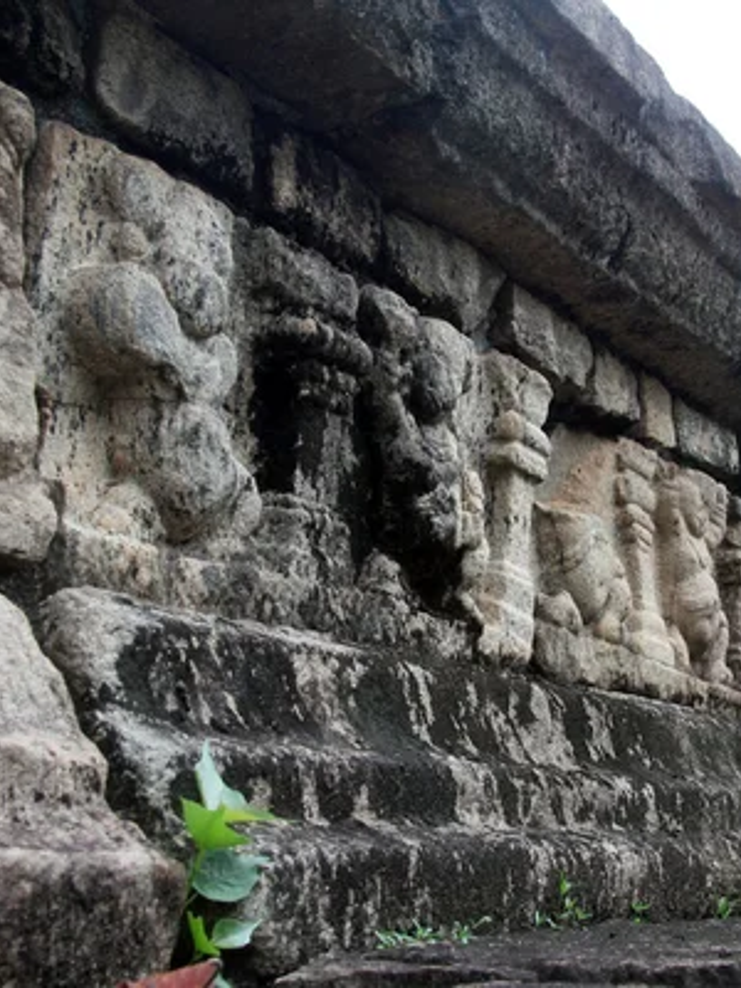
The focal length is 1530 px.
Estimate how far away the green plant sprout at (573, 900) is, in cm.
242.0
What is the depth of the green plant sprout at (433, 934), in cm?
204.1
